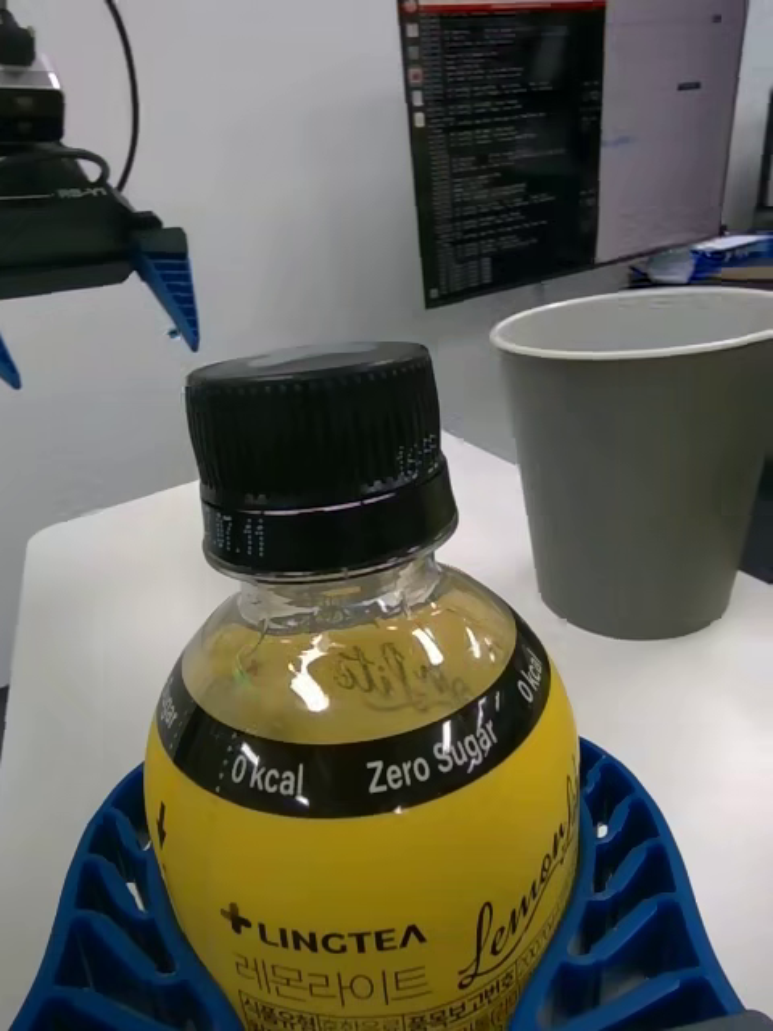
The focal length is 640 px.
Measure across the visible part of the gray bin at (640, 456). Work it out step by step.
Physical size ≈ 28.8 cm
Edge pixels: (630, 293), (650, 638)
Apparent size = √((650 − 630)² + (638 − 293)²) = 346 px
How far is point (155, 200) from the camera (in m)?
1.50
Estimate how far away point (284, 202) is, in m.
1.64
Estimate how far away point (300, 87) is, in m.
1.56
